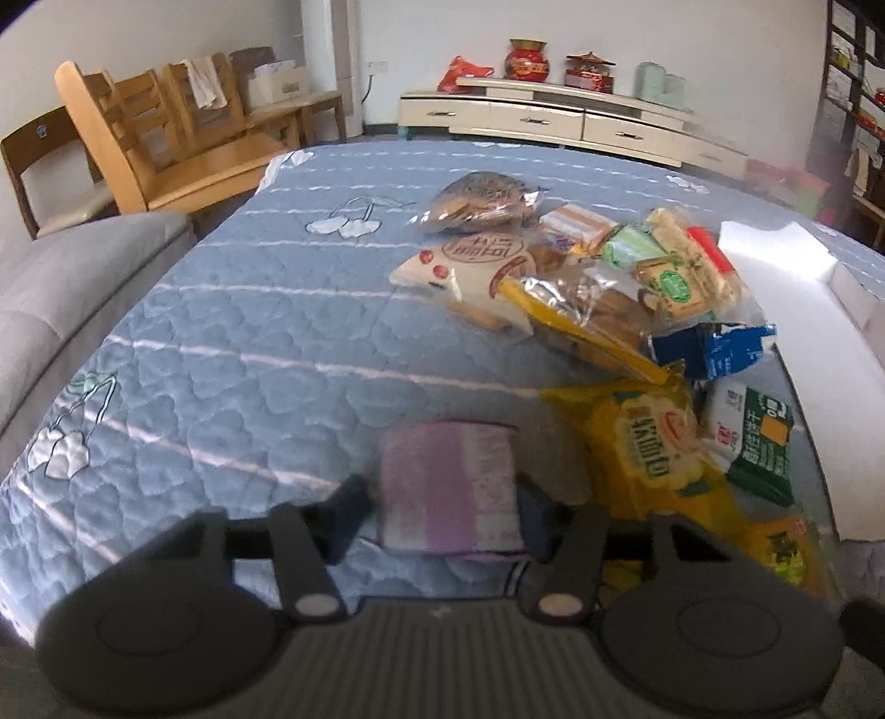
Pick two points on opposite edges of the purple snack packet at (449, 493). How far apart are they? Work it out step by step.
True size ≈ 4.4 cm
Edge pixels: (446, 420), (452, 555)
Apparent size = √((452 − 446)² + (555 − 420)²) = 135 px
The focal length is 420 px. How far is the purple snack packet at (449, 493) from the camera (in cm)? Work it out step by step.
Distance from the camera = focal length × true size ÷ apparent size = 420 × 4.4 ÷ 135 = 13.7 cm
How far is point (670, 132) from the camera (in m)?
1.832
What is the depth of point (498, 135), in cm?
217.9
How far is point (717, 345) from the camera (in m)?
0.152
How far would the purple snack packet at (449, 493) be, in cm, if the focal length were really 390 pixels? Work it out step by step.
Distance from the camera = focal length × true size ÷ apparent size = 390 × 4.4 ÷ 135 = 12.7 cm
